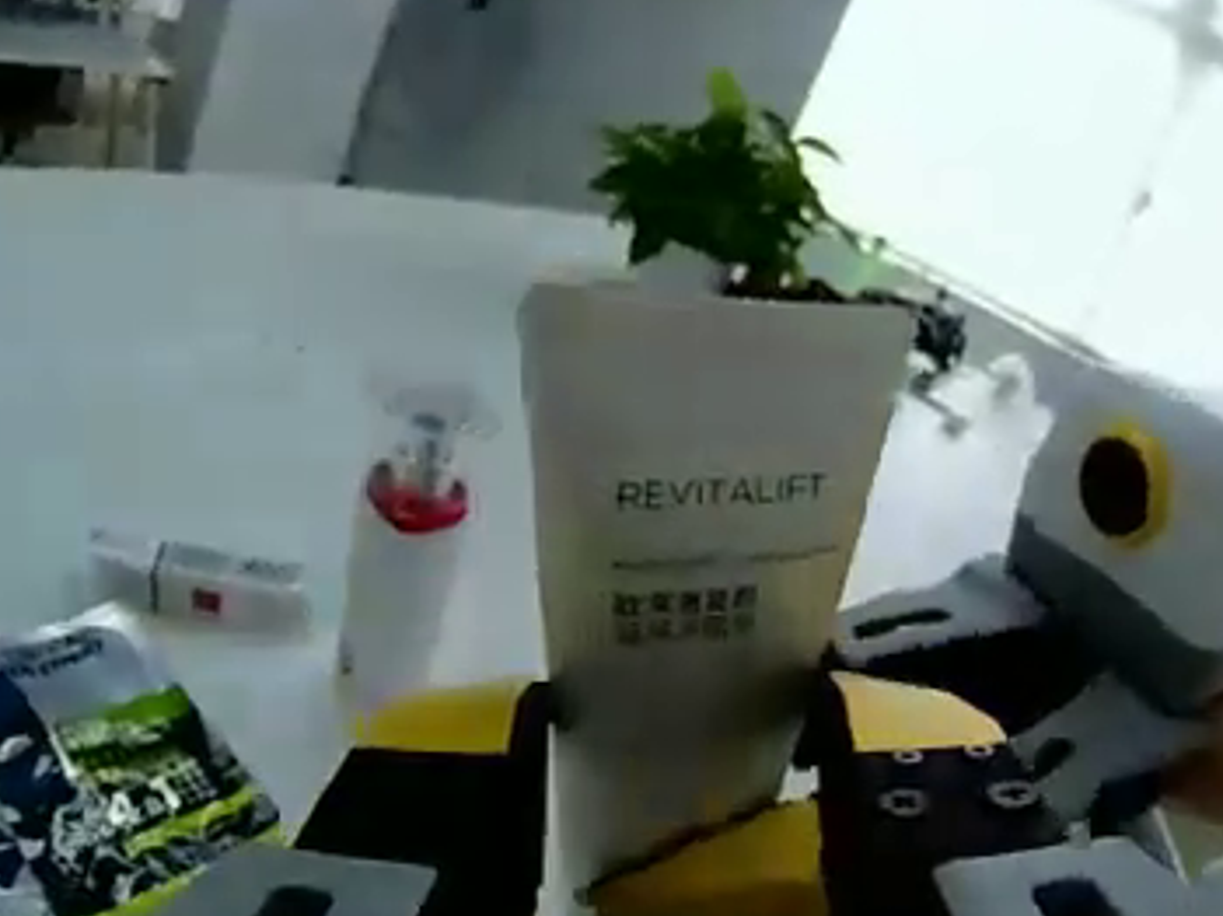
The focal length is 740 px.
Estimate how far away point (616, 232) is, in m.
1.646
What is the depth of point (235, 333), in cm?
59.2
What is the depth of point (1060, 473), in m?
0.159
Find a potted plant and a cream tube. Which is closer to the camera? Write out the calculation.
Potted plant: at (714, 187), depth ≈ 102.7 cm
Cream tube: at (707, 431), depth ≈ 10.0 cm
Comparison: 10.0 < 102.7
Closer to the camera: cream tube
